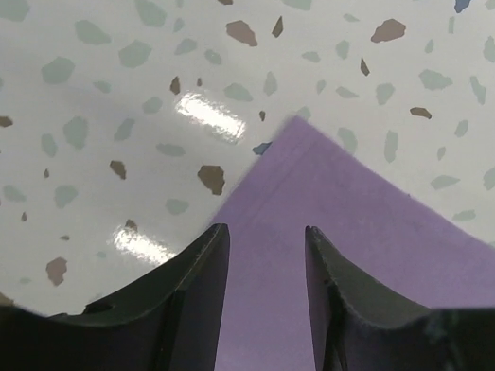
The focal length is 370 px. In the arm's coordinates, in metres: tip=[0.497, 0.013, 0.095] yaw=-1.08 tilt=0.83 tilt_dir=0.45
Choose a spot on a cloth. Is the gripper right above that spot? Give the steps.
Cloth: at (306, 183)
Spot straight below the gripper: (265, 210)
Gap right in the picture ≈ 0.025 m
Gap up in the picture ≈ 0.016 m
Picture right, in the arm's axes = (cos(yaw), sin(yaw)) = (cos(-1.08), sin(-1.08)) = (0.471, -0.882)
Picture up, in the arm's axes = (-sin(yaw), cos(yaw)) = (0.882, 0.471)
Move = gap right × picture right + gap up × picture up = 0.025 × (0.471, -0.882) + 0.016 × (0.882, 0.471) = (0.026, -0.015) m
Target = tip + move = (0.497, 0.013) + (0.026, -0.015) = (0.523, -0.002) m
Distance to move = √(0.026² + (-0.015)²) = 0.030 m
Lined up (within 0.02 m)? 0.030 ≥ 0.02, so no
